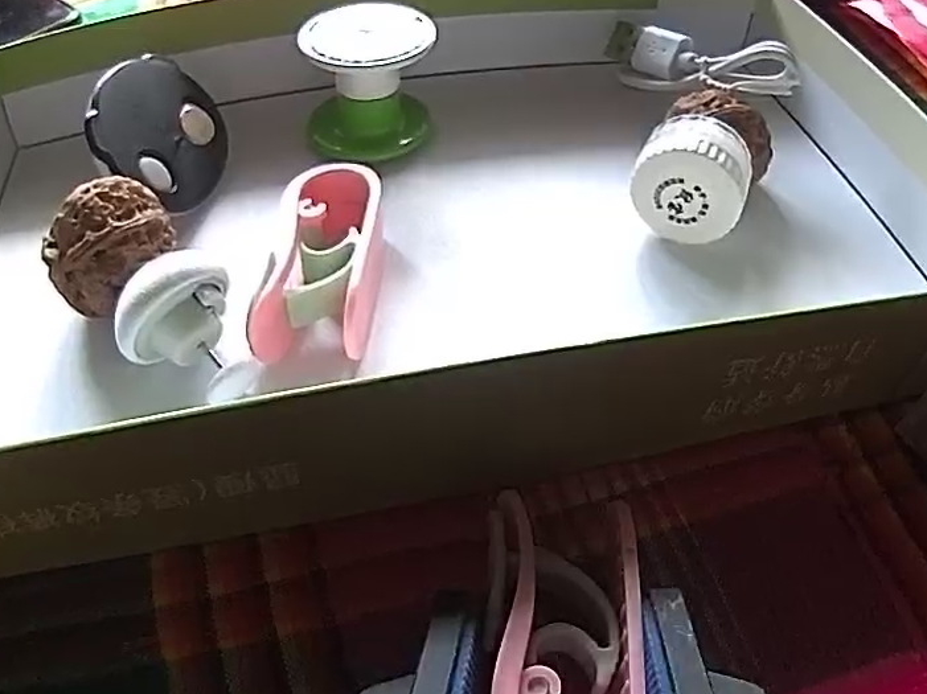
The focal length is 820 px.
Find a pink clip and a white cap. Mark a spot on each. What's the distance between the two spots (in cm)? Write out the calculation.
Pink clip: pixel (331, 239), depth ~ 16.6 cm
White cap: pixel (690, 180), depth ~ 17.9 cm
Difference in the image plane ~ 8.0 cm
Depth difference = 17.9 - 16.6 = 1.3 cm
Distance = sqrt(difference in the image plane**2 + depth difference**2) = sqrt(8.0**2 + 1.3**2) = 8.1 cm
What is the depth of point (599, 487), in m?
0.150
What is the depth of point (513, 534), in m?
0.137
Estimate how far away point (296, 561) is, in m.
0.134
